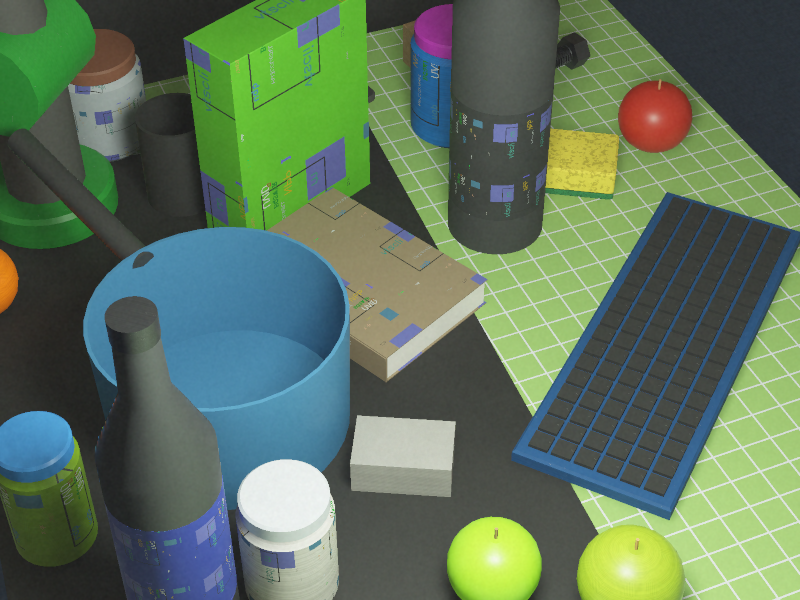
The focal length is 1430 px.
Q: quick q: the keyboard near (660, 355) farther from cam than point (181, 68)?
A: no
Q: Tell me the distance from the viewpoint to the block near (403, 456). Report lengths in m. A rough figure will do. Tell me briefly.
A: It's about 1.1 m away.
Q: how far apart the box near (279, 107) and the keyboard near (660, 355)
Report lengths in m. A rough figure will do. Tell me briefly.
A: It comes to 0.4 m.
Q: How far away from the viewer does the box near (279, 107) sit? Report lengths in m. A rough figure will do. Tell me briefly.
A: Approximately 1.2 m.
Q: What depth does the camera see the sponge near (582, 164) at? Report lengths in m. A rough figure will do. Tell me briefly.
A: 1.3 m or so.
